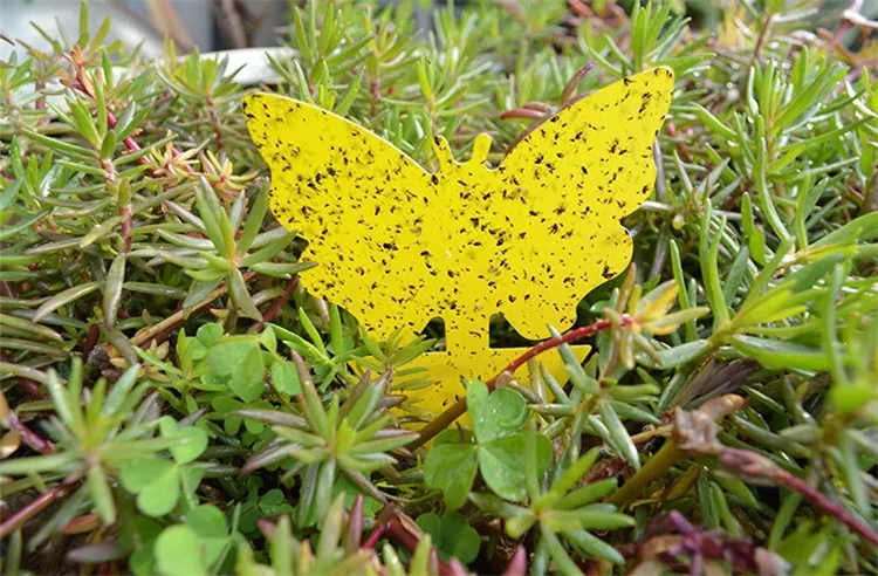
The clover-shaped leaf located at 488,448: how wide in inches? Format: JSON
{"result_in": 1.2}

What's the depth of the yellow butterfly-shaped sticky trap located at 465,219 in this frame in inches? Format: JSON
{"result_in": 11.7}

